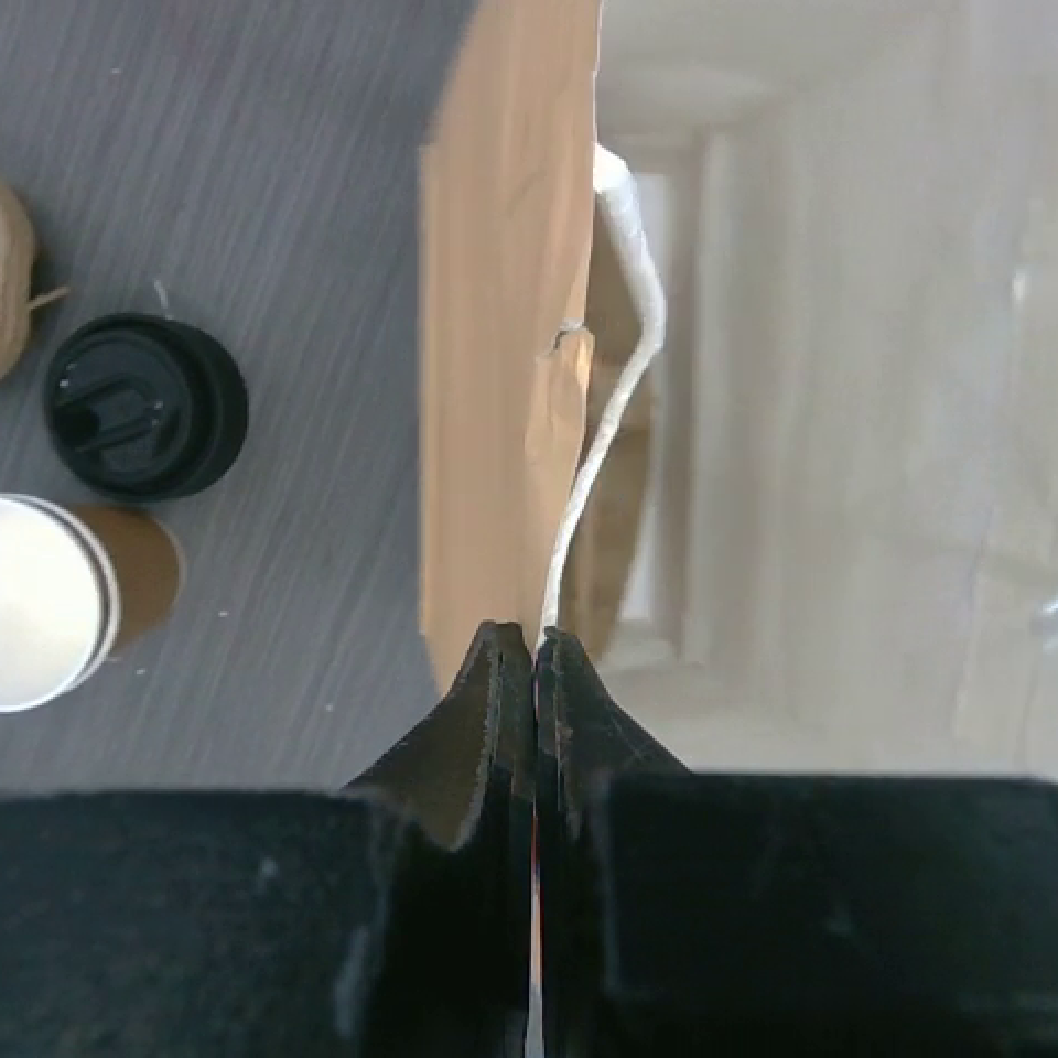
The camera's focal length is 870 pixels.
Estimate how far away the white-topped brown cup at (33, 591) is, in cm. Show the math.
Physical size ≈ 8.3 cm
Edges: (33, 499), (33, 706)
Apparent size = 706 - 499 = 207 px
Distance from the camera = focal length · physical size / apparent size = 870 · 8.3 / 207 = 34.9 cm
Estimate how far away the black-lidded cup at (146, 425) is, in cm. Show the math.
Physical size ≈ 8.6 cm
Edges: (146, 316), (146, 501)
Apparent size = 501 - 316 = 185 px
Distance from the camera = focal length · physical size / apparent size = 870 · 8.6 / 185 = 40.4 cm
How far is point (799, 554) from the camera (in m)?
0.313
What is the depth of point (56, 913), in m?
0.031
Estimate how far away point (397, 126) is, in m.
0.416
